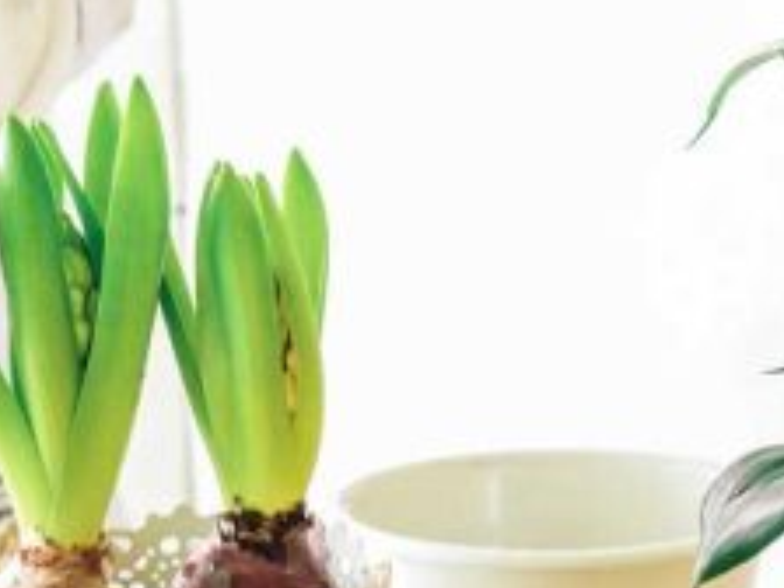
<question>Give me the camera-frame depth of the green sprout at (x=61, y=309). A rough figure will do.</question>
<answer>49 in</answer>
